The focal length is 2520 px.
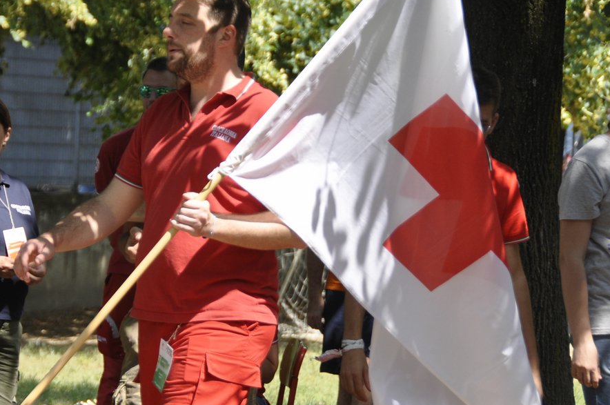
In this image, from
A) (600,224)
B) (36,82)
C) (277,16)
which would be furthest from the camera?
(36,82)

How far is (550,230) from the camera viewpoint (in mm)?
12924

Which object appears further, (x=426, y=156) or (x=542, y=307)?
(x=542, y=307)

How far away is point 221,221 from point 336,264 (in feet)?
1.86

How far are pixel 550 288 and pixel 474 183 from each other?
378 centimetres

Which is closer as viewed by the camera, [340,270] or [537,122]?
[340,270]

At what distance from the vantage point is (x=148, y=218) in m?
9.58

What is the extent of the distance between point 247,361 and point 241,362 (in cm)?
5

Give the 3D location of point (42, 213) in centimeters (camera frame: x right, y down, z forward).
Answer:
(-396, 17, 3794)

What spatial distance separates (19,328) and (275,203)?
3.52m

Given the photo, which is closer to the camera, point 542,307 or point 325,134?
point 325,134

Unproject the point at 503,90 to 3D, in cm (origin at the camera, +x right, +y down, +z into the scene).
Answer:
(98, -56, 1258)

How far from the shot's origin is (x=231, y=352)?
29.3 feet

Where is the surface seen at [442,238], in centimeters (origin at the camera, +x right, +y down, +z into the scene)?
(50, 13, 915)

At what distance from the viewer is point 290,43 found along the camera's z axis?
109 feet

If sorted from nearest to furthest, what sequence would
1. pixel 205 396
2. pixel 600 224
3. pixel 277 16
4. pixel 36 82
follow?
pixel 205 396 < pixel 600 224 < pixel 277 16 < pixel 36 82

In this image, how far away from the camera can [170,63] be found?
9.66 meters

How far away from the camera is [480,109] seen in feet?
33.8

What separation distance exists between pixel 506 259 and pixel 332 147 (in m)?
0.89

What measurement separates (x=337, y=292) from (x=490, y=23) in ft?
9.61

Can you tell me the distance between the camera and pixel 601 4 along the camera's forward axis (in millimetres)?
19585

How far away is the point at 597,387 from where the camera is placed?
36.0 feet

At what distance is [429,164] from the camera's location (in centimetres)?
923
